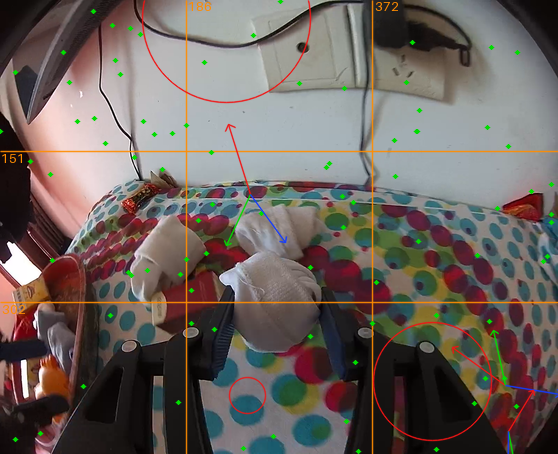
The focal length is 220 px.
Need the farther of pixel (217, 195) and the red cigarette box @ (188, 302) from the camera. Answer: Pixel (217, 195)
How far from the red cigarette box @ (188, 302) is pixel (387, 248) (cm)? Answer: 16.7 cm
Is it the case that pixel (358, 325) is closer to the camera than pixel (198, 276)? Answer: Yes
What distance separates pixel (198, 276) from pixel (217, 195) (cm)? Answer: 12.0 cm
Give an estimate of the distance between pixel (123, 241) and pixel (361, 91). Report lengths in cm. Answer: 34.2 cm
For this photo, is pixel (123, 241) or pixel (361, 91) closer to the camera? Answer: Pixel (361, 91)
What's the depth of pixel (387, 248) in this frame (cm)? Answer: 16.9 cm
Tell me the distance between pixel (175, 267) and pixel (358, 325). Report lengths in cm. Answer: 14.9 cm
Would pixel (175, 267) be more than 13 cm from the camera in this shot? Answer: Yes
